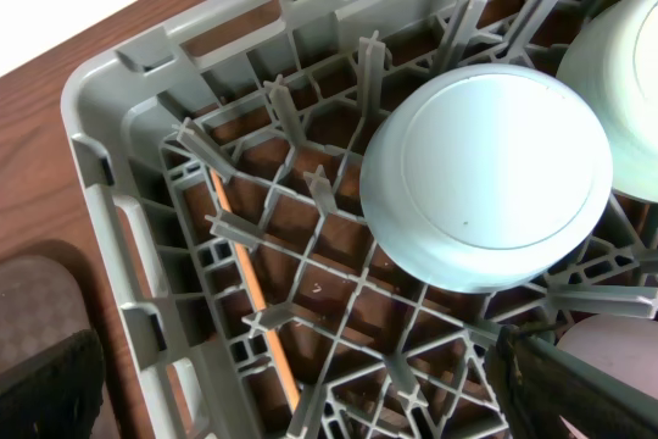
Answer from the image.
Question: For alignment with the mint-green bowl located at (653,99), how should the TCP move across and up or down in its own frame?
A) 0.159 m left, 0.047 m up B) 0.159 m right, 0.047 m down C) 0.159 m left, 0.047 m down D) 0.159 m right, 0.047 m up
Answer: D) 0.159 m right, 0.047 m up

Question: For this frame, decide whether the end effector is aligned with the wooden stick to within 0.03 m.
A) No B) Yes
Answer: A) No

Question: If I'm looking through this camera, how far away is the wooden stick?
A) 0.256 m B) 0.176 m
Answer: A) 0.256 m

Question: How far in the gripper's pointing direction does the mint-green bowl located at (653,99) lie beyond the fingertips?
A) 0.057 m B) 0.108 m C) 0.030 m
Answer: B) 0.108 m

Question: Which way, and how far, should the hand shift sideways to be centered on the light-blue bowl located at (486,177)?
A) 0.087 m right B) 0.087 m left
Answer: A) 0.087 m right

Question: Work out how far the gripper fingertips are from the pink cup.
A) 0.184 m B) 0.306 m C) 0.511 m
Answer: A) 0.184 m

